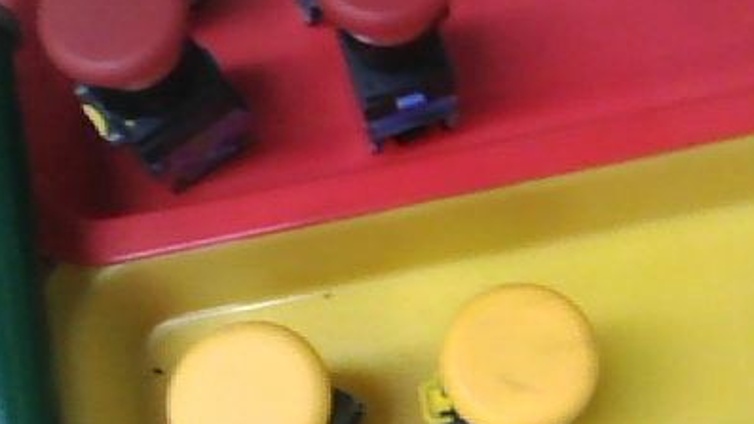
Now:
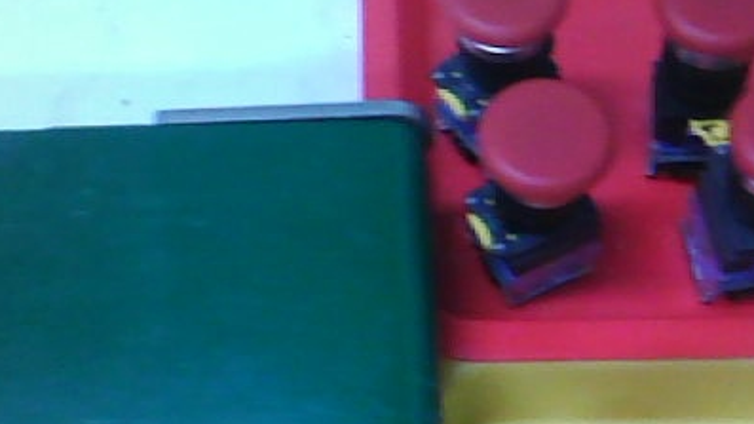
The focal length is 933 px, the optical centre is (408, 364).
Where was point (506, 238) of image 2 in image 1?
[124, 126]
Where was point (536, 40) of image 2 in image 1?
out of view
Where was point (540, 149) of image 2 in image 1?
[102, 27]
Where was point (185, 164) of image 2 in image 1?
out of view
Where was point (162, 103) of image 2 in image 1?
out of view
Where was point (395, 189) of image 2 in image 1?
out of view
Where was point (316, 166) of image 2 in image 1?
out of view
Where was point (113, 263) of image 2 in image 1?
out of view
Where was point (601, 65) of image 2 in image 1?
out of view
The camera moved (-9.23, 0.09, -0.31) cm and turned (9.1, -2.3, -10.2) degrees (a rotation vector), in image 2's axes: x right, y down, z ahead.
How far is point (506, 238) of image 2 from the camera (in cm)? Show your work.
In image 1: (124, 126)
Lens distortion: small
Corrected for the turn = (124, 126) rotated by (-9.1, 2.3, 10.2) degrees = (204, 239)
Parallax in x = 204 − 506 = -302 px
Pixels from centre = 204 − 408 = -204 px
Depth = (focal length × move right − pixels from centre × move ahead) ÷ parallax = (933 × (-9.23) − (-204) × (-0.31)) ÷ (-302) = (-8611.59 − 63.24) ÷ (-302) = -8674.83 ÷ (-302) = 28.7 cm
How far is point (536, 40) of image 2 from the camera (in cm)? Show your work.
In image 1: out of view, so can't triangulate
Depth by eye ≈ 27.8 cm
